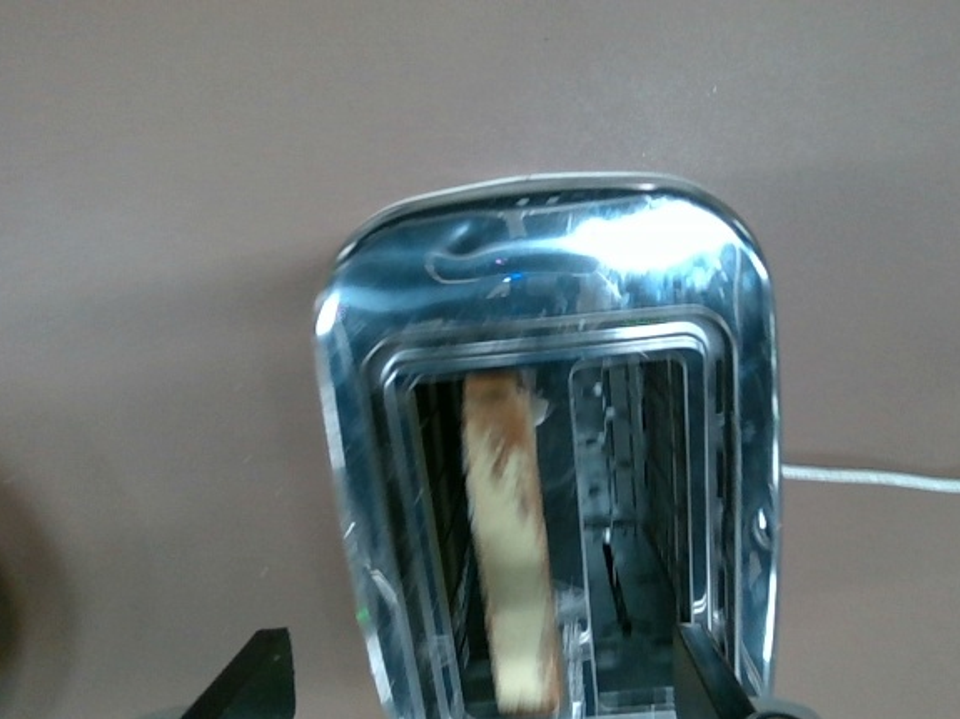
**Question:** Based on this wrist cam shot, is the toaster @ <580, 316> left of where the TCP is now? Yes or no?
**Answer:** No

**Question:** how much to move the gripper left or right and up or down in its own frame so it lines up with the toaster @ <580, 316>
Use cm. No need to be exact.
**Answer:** Right by 3 centimetres, up by 8 centimetres

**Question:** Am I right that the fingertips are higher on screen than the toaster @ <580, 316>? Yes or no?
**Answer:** No

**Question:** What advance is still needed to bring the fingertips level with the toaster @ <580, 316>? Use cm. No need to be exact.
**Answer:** Approx. 4 centimetres

